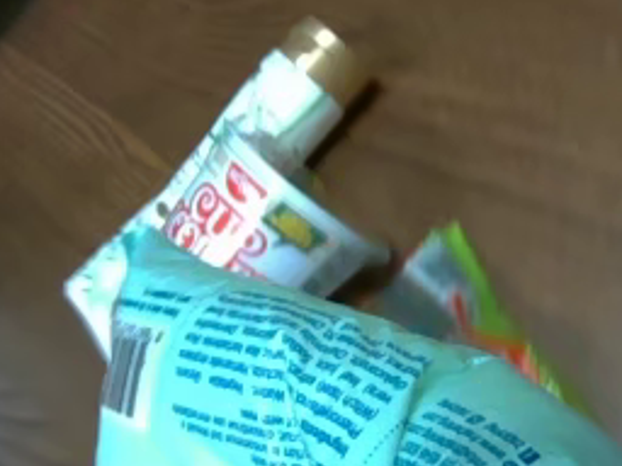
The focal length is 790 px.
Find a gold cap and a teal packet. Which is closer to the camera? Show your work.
Gold cap: pixel (317, 52), depth ≈ 39.8 cm
Teal packet: pixel (307, 425), depth ≈ 9.6 cm
Comparison: 9.6 < 39.8
Closer: teal packet
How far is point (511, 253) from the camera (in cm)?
36.9
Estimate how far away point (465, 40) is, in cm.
42.3
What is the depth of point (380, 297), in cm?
37.8
